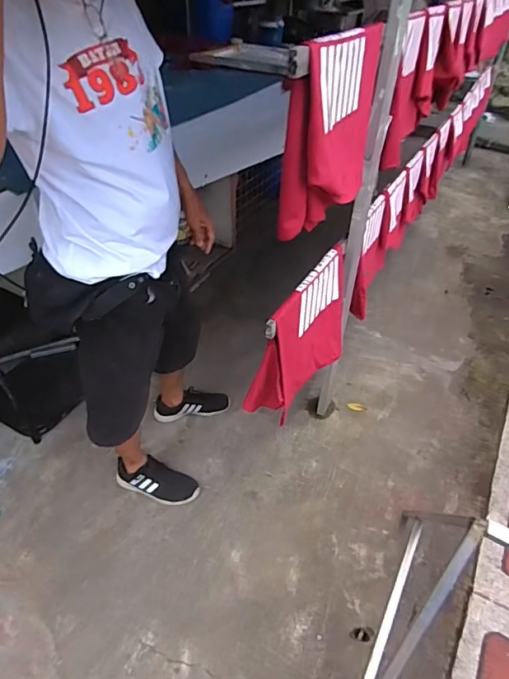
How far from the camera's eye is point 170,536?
4.548 feet

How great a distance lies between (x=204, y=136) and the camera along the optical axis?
1.848 m

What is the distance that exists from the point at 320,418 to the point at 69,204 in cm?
118.1

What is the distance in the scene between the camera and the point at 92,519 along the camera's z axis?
141.3 centimetres

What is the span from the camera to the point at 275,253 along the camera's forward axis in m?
2.373

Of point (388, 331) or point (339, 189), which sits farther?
point (388, 331)

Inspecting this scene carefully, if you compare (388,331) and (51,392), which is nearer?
(51,392)

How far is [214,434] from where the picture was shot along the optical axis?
1.669m

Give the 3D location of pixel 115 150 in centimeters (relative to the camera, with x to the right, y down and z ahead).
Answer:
(-24.7, -33.7, 83.8)

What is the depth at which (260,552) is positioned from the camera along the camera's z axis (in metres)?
1.349

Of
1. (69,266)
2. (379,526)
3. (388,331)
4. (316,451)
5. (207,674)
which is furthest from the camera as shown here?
(388,331)

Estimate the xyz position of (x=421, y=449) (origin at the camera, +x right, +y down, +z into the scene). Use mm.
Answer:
(576, 380, 1623)

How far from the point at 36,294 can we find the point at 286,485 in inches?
37.68

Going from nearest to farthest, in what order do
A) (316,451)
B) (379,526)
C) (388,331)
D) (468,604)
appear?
(468,604) < (379,526) < (316,451) < (388,331)

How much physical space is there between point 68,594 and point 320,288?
1048mm

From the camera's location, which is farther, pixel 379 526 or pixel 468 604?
pixel 379 526

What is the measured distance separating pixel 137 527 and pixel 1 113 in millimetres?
1157

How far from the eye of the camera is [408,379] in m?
1.863

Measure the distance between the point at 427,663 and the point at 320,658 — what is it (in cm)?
26.2

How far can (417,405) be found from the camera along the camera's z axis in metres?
1.777

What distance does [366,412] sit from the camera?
68.62 inches

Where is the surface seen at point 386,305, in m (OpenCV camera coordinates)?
(0.629, -0.163, 2.238)

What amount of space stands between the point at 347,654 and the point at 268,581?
25.7cm
